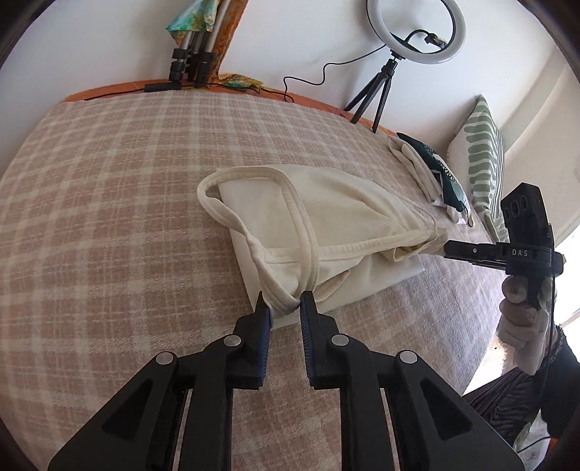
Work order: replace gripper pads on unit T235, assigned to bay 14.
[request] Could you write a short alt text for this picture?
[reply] Black gripper fingers reach toward a cream-coloured cloth garment lying on a brown checked surface.
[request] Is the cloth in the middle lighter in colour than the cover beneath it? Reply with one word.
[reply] Yes
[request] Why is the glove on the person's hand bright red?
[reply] It isn't red; the glove is white or pale grey.
[request] In this image, is the point at pixel <387, 68> over 29 centimetres away from the camera? Yes or no?
[reply] Yes.
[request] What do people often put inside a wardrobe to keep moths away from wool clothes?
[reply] Cedar blocks or mothballs
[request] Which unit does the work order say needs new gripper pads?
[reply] Unit T235
[request] So how far away from us is the checked bed cover at pixel <108, 217> in this picture?
[reply] 14.1 centimetres.
